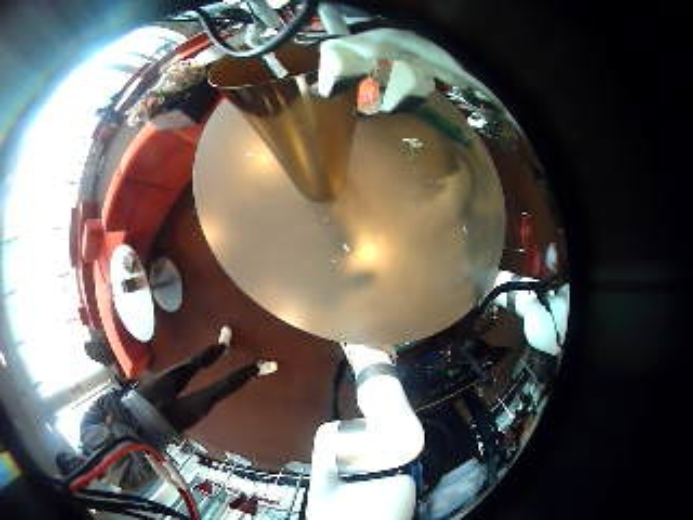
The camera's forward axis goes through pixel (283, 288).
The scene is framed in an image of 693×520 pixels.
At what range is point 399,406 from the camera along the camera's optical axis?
0.18 metres

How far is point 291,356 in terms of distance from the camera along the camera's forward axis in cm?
132.5

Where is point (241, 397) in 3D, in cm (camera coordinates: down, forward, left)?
(124.3, 160.4, 45.4)

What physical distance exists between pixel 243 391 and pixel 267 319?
0.95 metres

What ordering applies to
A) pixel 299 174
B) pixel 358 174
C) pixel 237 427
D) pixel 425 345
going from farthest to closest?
pixel 237 427 → pixel 425 345 → pixel 358 174 → pixel 299 174

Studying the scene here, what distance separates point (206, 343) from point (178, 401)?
877mm

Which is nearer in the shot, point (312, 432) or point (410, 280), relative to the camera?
point (410, 280)

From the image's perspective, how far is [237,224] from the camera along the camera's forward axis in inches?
13.87

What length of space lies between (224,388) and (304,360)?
2.236 feet

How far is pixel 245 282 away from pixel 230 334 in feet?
3.80

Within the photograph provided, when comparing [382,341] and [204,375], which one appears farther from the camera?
[204,375]

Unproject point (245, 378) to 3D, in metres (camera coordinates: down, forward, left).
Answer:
(0.690, 1.137, 0.274)

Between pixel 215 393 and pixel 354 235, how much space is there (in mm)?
1131

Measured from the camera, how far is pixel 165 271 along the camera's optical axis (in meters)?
1.42

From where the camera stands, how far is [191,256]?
1.39 metres

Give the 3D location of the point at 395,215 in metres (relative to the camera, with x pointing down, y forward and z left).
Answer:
(-0.143, 0.258, -0.222)

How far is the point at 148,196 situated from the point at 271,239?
136.2 cm

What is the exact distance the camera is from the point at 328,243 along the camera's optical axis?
309mm

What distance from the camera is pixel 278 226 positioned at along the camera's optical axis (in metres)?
0.33

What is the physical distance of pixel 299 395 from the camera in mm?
1388

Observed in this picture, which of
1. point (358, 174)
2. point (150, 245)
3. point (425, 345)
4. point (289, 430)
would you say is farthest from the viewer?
point (289, 430)

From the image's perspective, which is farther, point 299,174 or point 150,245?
point 150,245

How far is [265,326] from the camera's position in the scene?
1330mm
